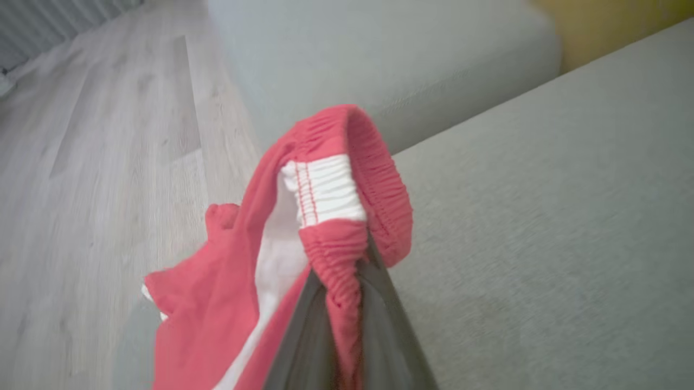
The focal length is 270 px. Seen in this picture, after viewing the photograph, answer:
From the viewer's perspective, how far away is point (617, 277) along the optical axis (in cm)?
17.9

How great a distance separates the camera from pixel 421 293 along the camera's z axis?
206 mm

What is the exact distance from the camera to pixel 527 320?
179 millimetres

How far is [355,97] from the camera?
1.314 feet

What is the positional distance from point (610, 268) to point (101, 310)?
1.053 meters

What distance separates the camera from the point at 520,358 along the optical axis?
0.554 ft

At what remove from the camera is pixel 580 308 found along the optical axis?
0.175m

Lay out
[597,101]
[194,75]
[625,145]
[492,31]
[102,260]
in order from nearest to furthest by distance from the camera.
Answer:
[625,145] < [597,101] < [492,31] < [102,260] < [194,75]

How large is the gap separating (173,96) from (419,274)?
1.494 metres

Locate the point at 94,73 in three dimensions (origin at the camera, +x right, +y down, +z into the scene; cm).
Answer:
(-167.0, -88.2, 166.5)

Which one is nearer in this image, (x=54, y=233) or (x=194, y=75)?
(x=54, y=233)

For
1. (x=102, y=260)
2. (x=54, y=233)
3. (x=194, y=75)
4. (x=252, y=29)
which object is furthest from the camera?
(x=194, y=75)

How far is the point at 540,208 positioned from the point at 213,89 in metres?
1.365

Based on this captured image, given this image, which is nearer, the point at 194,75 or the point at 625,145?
the point at 625,145

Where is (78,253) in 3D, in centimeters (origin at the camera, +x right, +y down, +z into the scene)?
(-88.3, 15.6, 83.4)

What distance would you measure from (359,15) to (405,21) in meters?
0.093

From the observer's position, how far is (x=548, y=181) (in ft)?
0.760

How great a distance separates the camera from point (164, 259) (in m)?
0.754

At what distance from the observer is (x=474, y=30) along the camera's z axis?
426 millimetres

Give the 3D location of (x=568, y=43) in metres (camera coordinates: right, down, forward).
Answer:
(0.423, -0.312, 0.482)

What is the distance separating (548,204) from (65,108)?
7.530ft

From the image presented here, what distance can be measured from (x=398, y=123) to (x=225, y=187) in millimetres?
650

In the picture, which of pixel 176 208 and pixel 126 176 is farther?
pixel 126 176
